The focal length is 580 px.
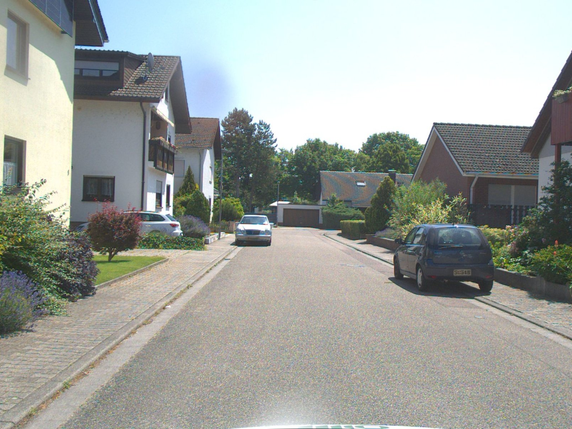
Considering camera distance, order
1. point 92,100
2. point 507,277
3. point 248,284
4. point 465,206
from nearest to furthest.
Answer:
point 248,284 → point 507,277 → point 465,206 → point 92,100

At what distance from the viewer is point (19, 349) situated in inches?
242

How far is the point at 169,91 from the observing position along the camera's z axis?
33.1 m

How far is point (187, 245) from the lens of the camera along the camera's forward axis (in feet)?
76.5

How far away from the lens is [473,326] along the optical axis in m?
8.15

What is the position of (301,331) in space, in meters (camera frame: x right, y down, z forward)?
(0.20, 1.44, 7.42)

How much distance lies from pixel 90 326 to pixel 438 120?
88.5 feet

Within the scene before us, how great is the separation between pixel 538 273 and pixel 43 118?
12.9 metres

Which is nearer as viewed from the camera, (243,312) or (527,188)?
(243,312)

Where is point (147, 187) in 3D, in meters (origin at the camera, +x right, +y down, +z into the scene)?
(-6.62, -1.25, 27.92)

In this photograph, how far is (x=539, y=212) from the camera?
525 inches

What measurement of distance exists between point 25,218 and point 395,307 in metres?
5.78

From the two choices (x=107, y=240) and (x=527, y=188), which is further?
(x=527, y=188)

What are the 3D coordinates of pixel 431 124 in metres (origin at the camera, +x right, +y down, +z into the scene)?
(8.08, -4.74, 31.64)

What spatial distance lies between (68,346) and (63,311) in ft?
6.96

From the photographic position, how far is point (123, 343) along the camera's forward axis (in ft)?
22.6

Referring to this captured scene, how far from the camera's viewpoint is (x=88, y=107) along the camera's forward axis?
91.2 ft

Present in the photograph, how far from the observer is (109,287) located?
1099 centimetres

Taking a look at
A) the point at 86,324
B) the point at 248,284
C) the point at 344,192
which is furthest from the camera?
the point at 344,192

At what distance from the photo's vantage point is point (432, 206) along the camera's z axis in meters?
25.6

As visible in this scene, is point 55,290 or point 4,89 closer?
point 55,290

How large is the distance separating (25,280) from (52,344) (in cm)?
107

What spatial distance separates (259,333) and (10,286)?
2976mm
